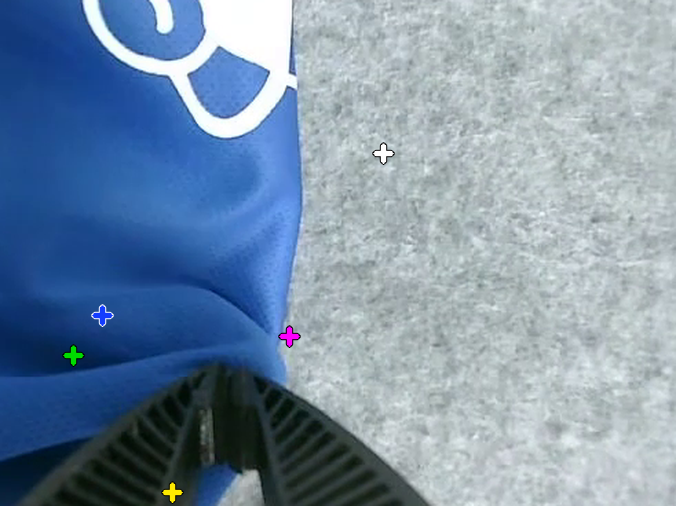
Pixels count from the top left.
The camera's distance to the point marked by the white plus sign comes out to 16.1 centimeters.
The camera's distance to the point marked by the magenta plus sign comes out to 15.5 centimeters.
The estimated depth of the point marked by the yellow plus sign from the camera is 9.3 centimeters.
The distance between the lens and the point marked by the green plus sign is 12.7 centimeters.
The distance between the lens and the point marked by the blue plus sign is 12.6 centimeters.
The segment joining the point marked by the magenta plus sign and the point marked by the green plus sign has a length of 5.1 centimeters.
